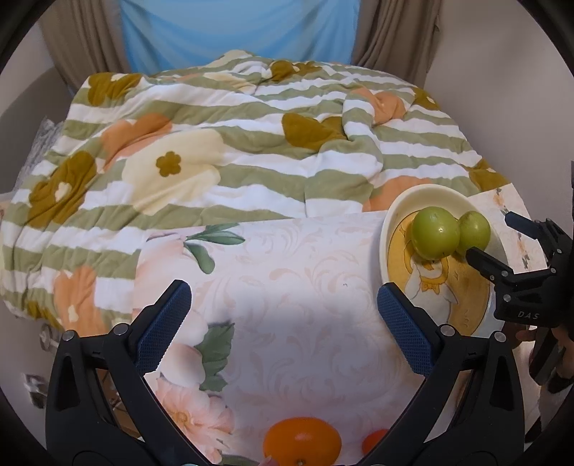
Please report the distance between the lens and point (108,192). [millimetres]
446 mm

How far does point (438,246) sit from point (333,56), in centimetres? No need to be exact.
137 cm

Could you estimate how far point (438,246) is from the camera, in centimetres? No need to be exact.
17 cm

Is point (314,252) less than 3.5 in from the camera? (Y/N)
N

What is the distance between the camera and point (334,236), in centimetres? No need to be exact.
22 cm

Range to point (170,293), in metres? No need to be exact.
0.09 m

